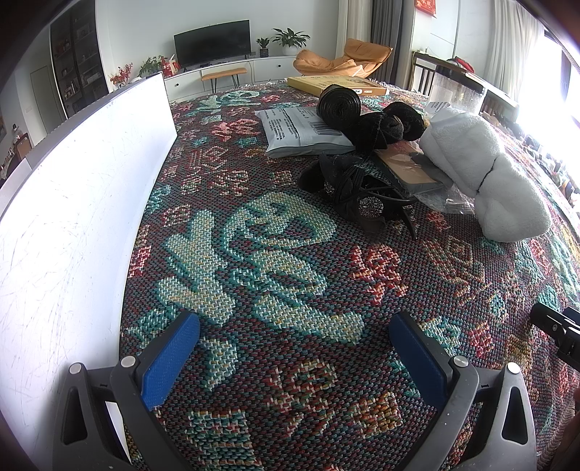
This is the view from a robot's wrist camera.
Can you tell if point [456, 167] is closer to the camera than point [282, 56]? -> Yes.
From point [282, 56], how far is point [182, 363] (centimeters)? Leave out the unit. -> 284.0
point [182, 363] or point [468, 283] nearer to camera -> point [182, 363]
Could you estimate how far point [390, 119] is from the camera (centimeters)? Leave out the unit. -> 17.4
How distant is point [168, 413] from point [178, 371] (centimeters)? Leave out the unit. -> 3.0
